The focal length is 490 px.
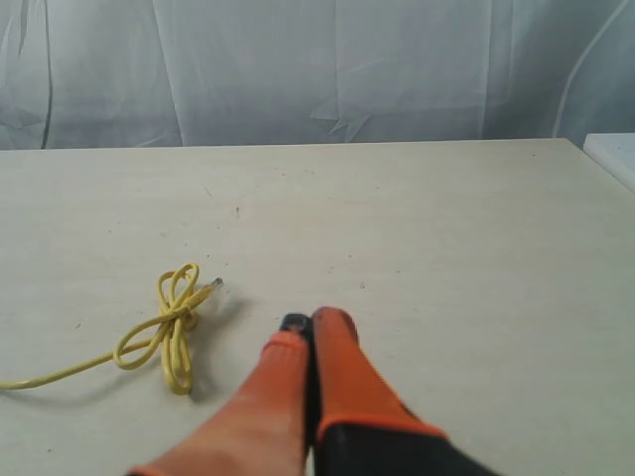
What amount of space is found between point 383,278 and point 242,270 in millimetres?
126

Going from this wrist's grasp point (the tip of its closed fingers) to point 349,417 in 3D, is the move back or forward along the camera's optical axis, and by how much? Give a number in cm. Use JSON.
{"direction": "back", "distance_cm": 4.7}

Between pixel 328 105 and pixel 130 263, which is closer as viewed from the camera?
pixel 130 263

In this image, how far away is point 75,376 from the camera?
0.335m

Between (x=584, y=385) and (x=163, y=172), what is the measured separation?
504mm

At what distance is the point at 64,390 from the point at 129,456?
0.074 metres

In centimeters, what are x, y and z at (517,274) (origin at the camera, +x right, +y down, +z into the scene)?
(17.6, 5.0, 43.1)

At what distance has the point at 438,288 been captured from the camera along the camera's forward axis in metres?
0.417

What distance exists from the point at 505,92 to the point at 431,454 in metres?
0.724

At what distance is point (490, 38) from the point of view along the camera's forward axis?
66.8 centimetres

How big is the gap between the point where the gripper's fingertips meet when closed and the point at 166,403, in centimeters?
23.7

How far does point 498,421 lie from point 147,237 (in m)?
0.355

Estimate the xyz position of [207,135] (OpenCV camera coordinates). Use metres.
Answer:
(-0.169, -0.128, 0.764)

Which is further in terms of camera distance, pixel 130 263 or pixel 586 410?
pixel 130 263

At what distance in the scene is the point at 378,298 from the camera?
1.332 ft

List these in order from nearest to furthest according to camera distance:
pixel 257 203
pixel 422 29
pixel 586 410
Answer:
pixel 586 410 < pixel 257 203 < pixel 422 29

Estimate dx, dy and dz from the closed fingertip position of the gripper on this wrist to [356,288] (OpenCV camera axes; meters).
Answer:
(0.035, 0.029, 0.297)

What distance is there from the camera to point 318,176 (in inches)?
23.71

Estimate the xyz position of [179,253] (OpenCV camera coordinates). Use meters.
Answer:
(-0.131, 0.034, 0.466)

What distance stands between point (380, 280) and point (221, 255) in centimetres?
15.1

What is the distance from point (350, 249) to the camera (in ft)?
1.535

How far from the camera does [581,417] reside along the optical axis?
30.8cm

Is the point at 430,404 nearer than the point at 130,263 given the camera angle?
Yes

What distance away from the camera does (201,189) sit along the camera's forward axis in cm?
57.8

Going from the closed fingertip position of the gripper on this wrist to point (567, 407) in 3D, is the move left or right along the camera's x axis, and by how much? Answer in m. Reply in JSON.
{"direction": "right", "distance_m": 0.160}

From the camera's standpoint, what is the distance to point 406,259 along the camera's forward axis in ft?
1.484

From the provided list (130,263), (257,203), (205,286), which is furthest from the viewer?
(257,203)
